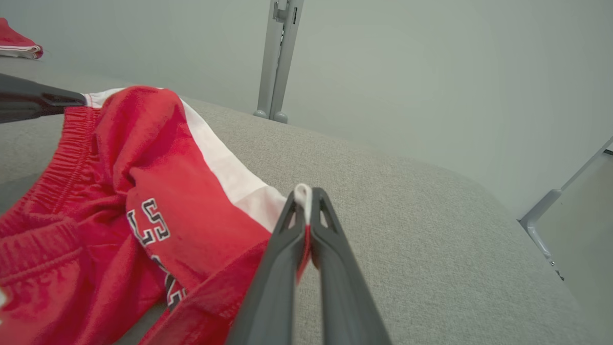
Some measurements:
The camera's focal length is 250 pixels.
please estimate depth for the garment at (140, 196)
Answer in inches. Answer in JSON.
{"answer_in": 5.2}

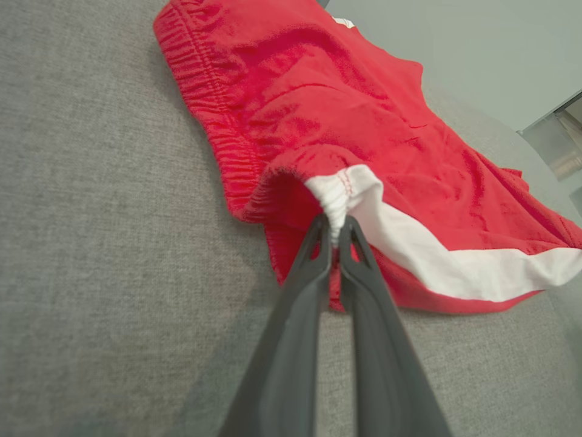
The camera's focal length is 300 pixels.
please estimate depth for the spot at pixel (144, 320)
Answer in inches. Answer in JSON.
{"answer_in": 3.8}

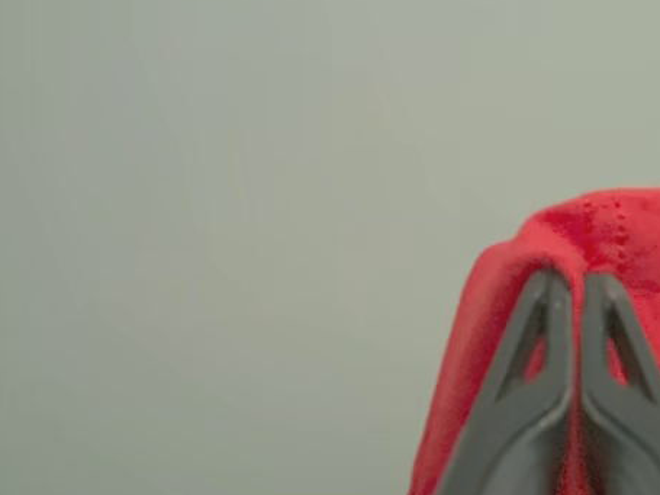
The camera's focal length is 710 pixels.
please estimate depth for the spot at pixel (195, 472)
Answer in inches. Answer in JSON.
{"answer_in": 24.8}

